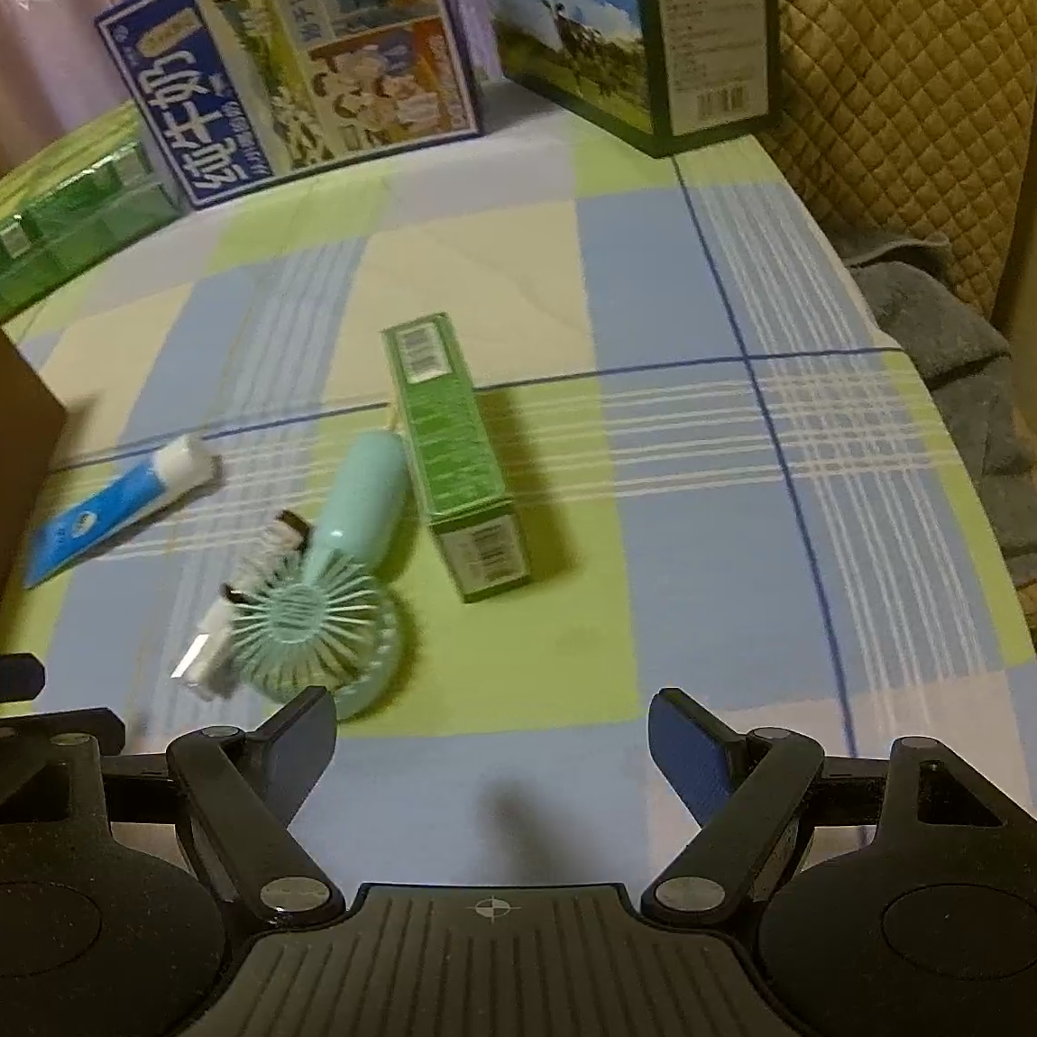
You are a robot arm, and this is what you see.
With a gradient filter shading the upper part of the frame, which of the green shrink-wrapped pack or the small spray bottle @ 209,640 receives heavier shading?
the green shrink-wrapped pack
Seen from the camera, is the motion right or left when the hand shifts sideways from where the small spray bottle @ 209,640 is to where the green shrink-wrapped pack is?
left
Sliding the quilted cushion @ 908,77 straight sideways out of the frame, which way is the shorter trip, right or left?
right
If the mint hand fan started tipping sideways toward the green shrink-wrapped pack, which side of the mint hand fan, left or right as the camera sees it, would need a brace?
left
